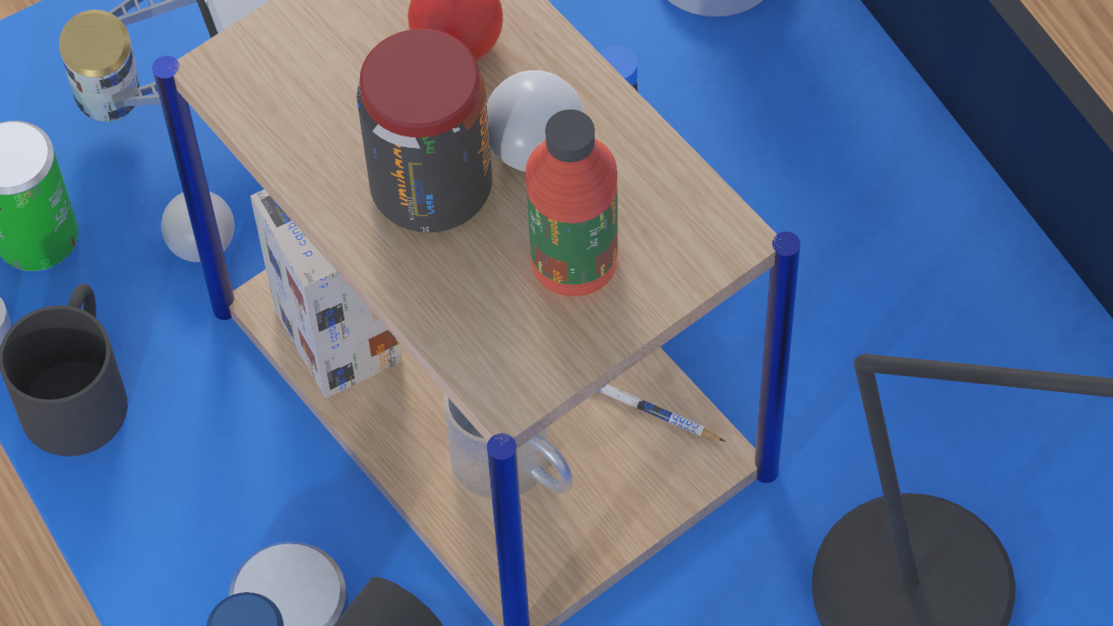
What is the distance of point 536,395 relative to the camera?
6.112ft

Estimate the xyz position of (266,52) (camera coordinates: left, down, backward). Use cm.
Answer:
(19.7, -17.7, -199.8)

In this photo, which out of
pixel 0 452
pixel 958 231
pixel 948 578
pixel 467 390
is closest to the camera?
pixel 467 390

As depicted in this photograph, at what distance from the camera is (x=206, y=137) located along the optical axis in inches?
93.00

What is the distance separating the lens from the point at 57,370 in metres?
2.255

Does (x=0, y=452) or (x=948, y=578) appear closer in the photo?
(x=948, y=578)

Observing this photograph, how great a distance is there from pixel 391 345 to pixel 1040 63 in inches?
20.65

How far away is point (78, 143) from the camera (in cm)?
236.2

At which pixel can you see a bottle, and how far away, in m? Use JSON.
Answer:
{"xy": [572, 207], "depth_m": 1.805}

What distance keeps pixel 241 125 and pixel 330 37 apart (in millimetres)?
91

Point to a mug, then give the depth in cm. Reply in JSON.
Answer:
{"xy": [64, 377], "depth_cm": 225.2}

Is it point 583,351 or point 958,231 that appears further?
point 958,231

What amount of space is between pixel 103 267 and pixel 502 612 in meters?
0.439

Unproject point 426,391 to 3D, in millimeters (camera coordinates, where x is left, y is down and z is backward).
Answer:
(98, 60, -2223)

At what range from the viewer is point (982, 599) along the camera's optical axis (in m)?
2.129

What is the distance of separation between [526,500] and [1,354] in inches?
15.84

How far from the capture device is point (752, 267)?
190.6cm

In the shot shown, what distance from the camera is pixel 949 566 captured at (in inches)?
84.33

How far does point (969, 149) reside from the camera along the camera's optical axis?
92.15 inches
